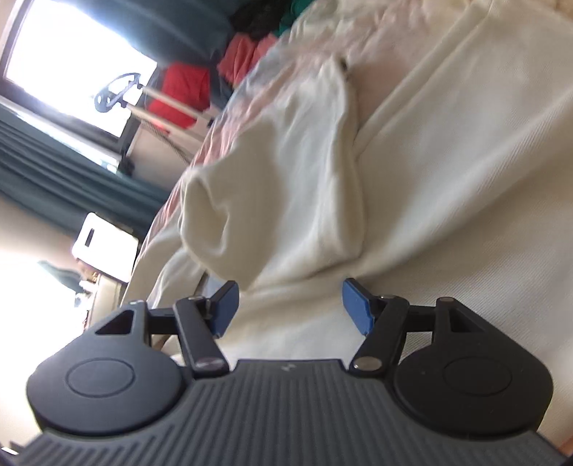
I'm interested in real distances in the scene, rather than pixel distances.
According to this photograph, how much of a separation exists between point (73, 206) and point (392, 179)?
2.139 m

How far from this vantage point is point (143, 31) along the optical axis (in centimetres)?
97.0

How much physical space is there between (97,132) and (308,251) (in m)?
1.925

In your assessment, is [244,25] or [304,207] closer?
[304,207]

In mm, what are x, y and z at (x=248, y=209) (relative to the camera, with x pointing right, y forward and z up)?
(-39, 272, 23)

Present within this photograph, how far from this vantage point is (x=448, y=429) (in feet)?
0.110

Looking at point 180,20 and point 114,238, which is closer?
point 180,20

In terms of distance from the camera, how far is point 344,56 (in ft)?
0.929

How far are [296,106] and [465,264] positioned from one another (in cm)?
28.2

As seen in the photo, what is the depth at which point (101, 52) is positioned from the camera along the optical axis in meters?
1.064

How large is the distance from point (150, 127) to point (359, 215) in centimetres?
119.9

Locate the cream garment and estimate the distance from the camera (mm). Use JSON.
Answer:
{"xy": [270, 199], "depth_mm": 274}

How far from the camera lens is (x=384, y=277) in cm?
15.7

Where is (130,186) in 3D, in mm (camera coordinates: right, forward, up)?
(-1027, 1556, 297)

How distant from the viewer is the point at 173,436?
35 mm

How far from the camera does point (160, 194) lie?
66.14 inches

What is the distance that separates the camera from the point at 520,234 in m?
0.097

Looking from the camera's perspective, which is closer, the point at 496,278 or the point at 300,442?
the point at 300,442
